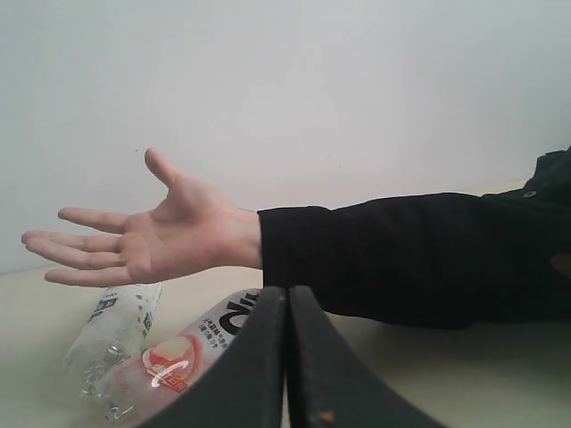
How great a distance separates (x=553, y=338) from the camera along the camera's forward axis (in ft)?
1.231

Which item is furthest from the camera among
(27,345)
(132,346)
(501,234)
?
(27,345)

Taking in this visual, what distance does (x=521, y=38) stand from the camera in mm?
610

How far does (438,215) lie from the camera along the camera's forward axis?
0.319m

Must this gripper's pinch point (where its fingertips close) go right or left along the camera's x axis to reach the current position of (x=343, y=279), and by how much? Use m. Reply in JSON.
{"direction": "right", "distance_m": 0.041}

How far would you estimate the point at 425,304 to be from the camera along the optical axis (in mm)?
317

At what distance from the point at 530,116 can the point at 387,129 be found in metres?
0.218

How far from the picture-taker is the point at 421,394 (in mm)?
348

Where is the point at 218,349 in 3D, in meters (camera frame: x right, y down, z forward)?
(-0.050, 0.116, 0.334)

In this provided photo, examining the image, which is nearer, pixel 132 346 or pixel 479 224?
pixel 479 224

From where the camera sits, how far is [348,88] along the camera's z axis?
614 millimetres

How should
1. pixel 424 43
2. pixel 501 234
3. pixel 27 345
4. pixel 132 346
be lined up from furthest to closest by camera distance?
pixel 424 43, pixel 27 345, pixel 132 346, pixel 501 234

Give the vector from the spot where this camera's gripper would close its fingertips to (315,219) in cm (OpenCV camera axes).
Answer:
(2.2, -1.6, 21.0)

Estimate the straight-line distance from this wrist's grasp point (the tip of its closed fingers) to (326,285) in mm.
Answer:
200

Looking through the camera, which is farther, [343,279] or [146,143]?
[146,143]

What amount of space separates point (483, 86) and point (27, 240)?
595 millimetres

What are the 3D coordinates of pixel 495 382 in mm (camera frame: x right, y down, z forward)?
(164, 145, 346)

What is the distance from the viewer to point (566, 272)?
0.299m

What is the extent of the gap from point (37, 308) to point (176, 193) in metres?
0.369

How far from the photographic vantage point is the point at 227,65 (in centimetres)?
58.5

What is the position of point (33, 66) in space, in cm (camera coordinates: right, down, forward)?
(-32.1, -16.7, 56.8)

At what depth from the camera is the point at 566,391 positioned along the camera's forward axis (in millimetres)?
326

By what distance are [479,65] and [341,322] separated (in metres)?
0.416

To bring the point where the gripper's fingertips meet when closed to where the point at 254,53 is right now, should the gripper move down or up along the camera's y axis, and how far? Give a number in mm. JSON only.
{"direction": "up", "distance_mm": 223}

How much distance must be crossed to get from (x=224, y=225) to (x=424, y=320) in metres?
0.166

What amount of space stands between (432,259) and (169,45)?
17.06 inches

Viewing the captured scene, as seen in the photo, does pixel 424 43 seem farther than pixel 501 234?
Yes
